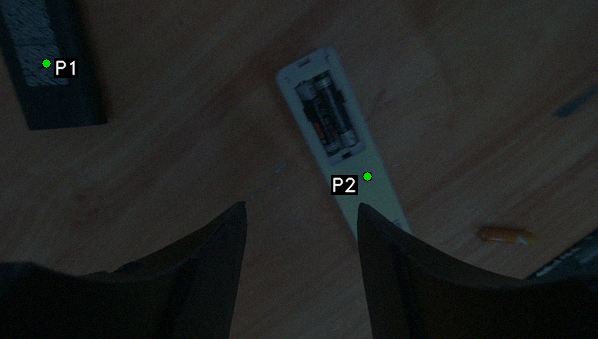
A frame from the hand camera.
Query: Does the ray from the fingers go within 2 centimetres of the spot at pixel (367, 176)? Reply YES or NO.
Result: NO
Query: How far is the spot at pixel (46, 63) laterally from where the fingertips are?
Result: 12.7 centimetres to the left
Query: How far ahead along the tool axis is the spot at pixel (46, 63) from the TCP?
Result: Roughly 5.5 centimetres
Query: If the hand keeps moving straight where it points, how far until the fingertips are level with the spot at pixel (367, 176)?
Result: Roughly 3.4 centimetres
